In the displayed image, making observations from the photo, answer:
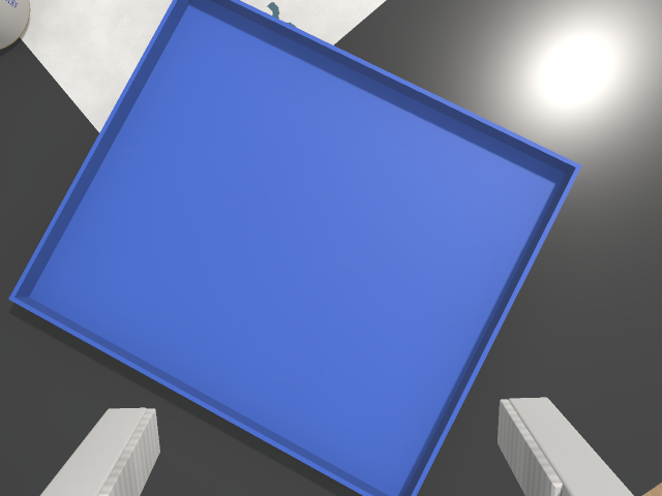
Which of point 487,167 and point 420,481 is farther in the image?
point 487,167

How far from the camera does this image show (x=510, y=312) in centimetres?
34.0

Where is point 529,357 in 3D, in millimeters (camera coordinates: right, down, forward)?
(119, 66, 337)

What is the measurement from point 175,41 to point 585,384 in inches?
13.04

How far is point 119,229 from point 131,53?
4.57 inches

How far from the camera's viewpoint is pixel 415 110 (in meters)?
0.348

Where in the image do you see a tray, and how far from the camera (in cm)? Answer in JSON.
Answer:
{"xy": [297, 242], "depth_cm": 34.4}

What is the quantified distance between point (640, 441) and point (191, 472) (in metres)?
0.268

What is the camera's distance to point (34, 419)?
1.127 ft

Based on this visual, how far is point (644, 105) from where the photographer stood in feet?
1.139

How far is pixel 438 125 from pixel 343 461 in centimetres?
21.2

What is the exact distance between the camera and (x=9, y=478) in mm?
341

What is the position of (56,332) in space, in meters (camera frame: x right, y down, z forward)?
(-0.173, 0.053, 0.347)

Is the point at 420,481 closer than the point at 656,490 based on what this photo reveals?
Yes

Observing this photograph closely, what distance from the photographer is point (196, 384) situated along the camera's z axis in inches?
13.33

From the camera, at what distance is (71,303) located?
13.58 inches

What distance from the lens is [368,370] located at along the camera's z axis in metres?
0.336
